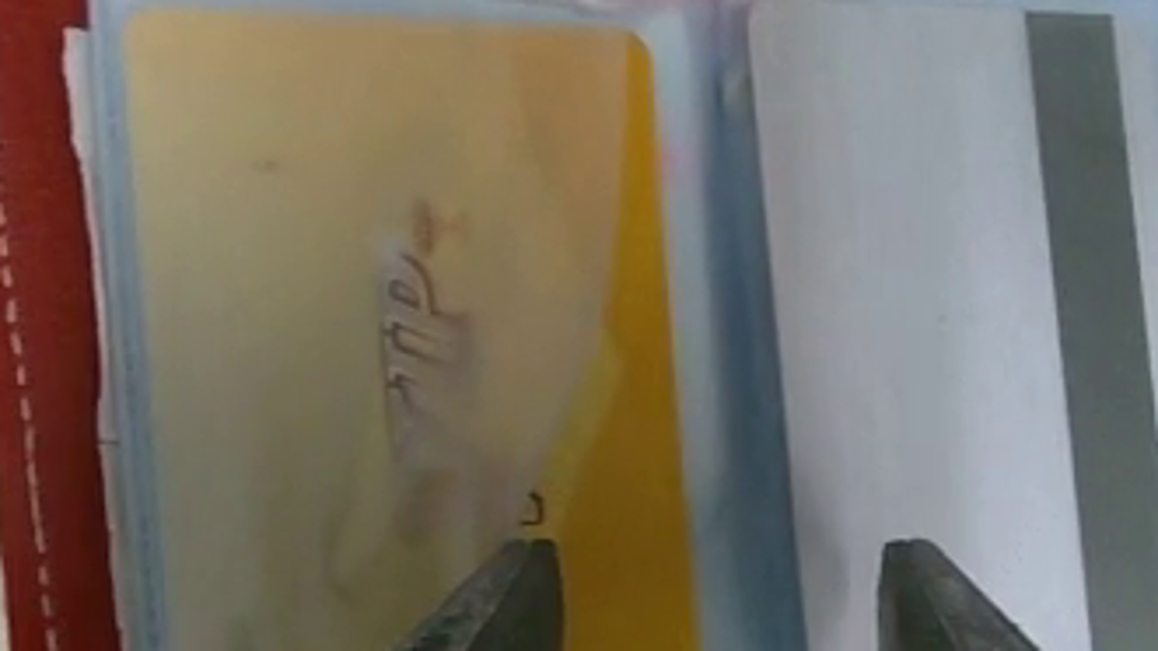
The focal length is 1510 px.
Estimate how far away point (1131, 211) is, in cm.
18.2
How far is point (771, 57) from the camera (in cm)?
16.6
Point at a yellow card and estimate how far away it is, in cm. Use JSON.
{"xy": [397, 166], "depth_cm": 14.6}
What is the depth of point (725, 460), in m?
0.160
